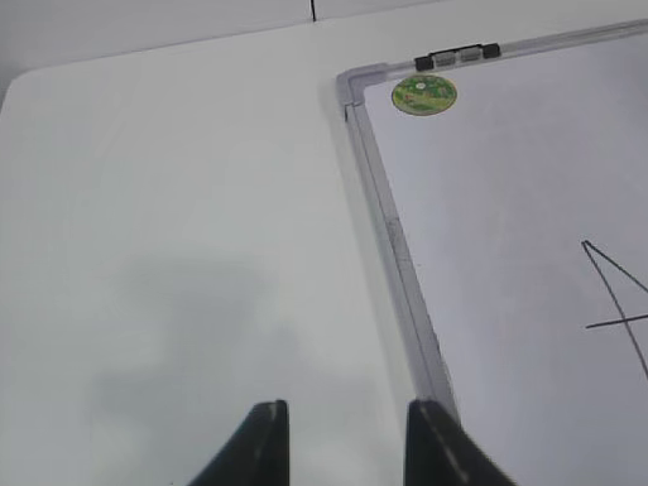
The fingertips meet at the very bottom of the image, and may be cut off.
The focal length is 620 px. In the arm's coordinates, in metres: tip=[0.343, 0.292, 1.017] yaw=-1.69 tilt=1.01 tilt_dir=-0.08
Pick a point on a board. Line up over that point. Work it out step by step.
Board: pixel (537, 253)
Spot straight below the gripper: below the picture
Gap right in the picture ~ 0.126 m
Gap up in the picture ~ 0.237 m
Picture right, in the arm's axes = (cos(yaw), sin(yaw)) = (cos(-1.69), sin(-1.69)) = (-0.119, -0.993)
Picture up, in the arm's axes = (-sin(yaw), cos(yaw)) = (0.993, -0.119)
Move = gap right * picture right + gap up * picture up = 0.126 * (-0.119, -0.993) + 0.237 * (0.993, -0.119) = (0.220, -0.153) m
Goal = tip + move = (0.343, 0.292) + (0.220, -0.153) = (0.563, 0.139) m
Length of the move = sqrt(0.220**2 + (-0.153)**2) = 0.268 m
Lined up to begin with (within 0.02 m)? 0.268 >= 0.02, so no
